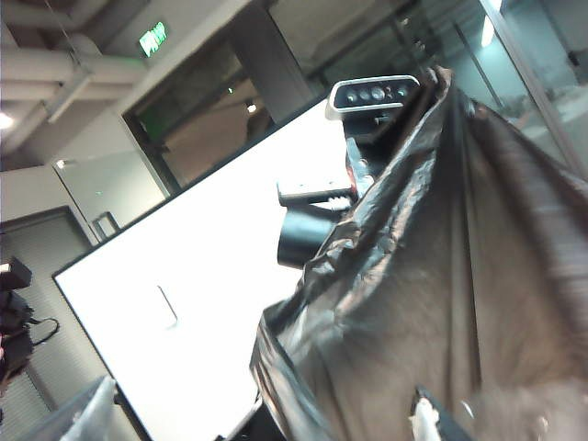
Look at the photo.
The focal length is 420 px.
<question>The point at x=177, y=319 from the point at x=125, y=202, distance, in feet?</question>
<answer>6.9</answer>
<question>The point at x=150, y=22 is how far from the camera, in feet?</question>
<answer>9.5</answer>
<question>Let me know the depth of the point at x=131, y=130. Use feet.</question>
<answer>10.3</answer>
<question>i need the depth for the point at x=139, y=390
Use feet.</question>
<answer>4.5</answer>
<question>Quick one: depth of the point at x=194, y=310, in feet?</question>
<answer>4.0</answer>
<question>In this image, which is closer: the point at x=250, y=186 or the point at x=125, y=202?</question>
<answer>point at x=250, y=186</answer>
